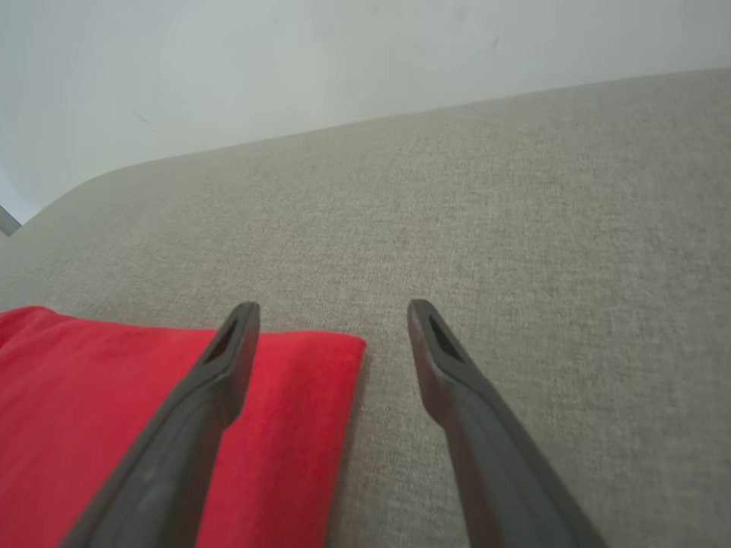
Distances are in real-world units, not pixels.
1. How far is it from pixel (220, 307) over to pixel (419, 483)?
It's about 13.1 cm.
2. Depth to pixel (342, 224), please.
Its depth is about 20.8 cm.
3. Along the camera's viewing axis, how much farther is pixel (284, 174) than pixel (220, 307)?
9.3 cm behind.
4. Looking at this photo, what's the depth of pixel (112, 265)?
Pixel (112, 265) sits about 25.7 cm away.
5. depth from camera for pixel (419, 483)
Depth: 10.8 cm.
